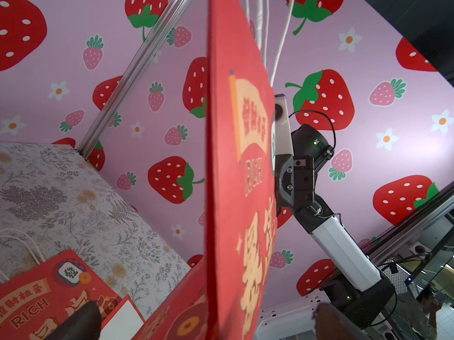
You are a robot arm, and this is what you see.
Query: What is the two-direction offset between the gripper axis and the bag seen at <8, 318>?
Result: 32.1 cm left, 23.4 cm down.
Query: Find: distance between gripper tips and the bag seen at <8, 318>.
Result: 42.4 cm.
